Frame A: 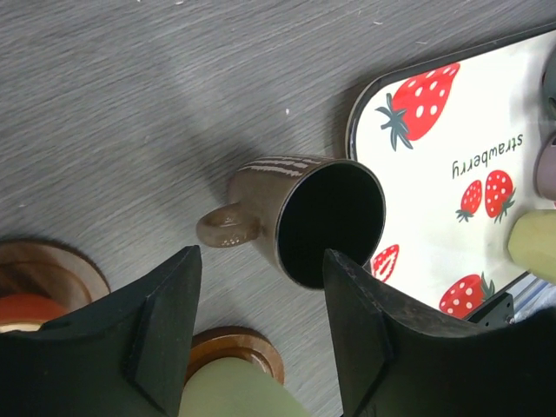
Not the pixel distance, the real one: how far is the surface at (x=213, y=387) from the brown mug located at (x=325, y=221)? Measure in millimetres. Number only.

125

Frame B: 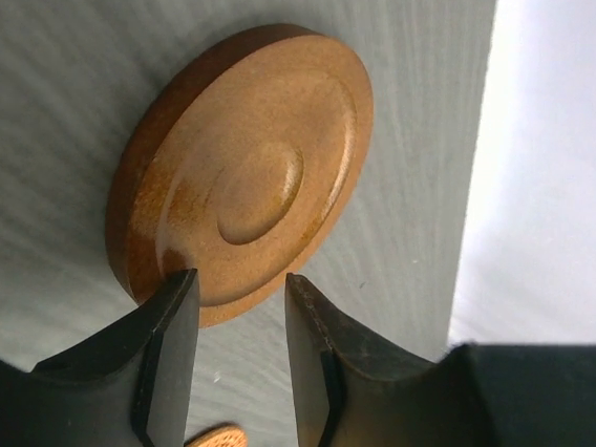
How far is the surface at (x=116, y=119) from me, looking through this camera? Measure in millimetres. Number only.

105

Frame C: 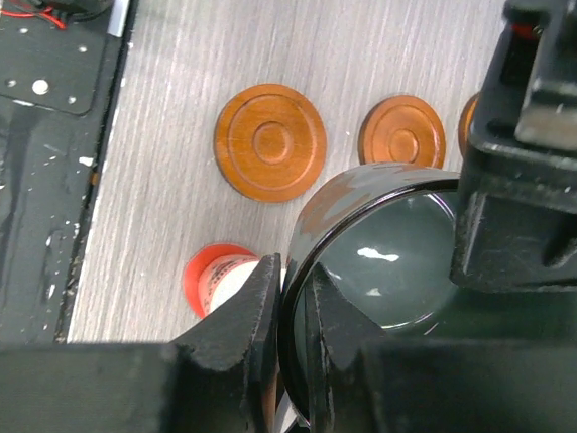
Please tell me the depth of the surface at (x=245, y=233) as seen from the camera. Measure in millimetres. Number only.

412

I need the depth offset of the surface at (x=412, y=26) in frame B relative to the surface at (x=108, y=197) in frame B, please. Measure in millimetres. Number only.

67

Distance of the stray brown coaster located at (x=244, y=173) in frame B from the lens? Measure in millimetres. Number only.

144

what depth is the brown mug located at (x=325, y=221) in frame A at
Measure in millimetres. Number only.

221

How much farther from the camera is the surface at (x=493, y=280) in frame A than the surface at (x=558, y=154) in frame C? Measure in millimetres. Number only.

359

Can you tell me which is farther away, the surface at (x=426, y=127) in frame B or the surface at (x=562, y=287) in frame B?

surface at (x=562, y=287) in frame B

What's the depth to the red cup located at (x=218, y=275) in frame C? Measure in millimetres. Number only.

328

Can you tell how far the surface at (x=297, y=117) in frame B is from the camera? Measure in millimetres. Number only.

146

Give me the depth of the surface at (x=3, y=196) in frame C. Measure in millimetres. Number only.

330

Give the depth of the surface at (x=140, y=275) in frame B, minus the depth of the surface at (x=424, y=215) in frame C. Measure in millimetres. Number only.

-46

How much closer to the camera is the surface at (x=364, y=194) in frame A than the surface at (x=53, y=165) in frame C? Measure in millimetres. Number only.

144

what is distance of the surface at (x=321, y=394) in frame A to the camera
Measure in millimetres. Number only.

341

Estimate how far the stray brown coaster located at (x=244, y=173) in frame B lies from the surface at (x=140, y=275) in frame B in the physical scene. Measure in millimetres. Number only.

45

